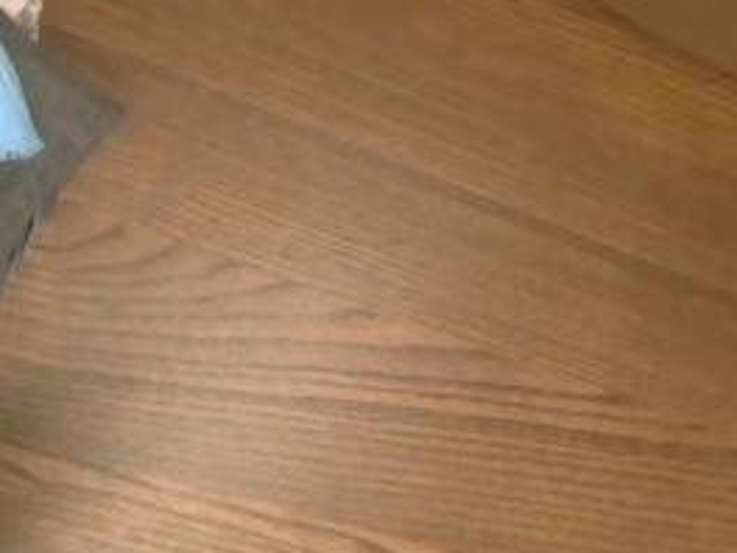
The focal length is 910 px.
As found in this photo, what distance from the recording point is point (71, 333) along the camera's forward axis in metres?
0.47

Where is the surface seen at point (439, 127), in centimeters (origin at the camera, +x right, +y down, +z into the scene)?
(4.5, -9.2, 55.9)

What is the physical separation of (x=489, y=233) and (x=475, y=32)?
0.13 m

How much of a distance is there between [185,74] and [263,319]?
0.464ft

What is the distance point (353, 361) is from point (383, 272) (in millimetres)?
56

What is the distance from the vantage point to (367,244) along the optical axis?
0.53 metres

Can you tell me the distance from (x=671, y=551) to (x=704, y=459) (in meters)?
0.07

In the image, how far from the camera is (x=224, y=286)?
0.50m

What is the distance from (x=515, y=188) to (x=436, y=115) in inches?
2.67

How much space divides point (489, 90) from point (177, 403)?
273mm

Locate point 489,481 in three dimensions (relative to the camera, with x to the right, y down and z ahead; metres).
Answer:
(0.073, 0.123, 0.539)

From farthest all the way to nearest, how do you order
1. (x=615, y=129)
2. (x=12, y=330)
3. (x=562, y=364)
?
1. (x=615, y=129)
2. (x=562, y=364)
3. (x=12, y=330)

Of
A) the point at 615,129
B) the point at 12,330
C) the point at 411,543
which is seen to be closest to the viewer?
the point at 12,330

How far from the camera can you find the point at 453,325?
1.784 feet

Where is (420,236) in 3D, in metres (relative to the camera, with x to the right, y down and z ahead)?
(0.032, -0.024, 0.544)

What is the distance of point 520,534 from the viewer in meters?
0.54

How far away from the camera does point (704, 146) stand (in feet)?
2.09

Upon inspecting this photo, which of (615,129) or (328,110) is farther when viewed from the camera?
(615,129)

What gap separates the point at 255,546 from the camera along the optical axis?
48.3 centimetres

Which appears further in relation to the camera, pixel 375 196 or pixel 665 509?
pixel 665 509

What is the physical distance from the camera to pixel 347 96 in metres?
0.54

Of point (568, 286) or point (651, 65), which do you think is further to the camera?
point (651, 65)

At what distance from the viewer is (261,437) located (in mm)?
493
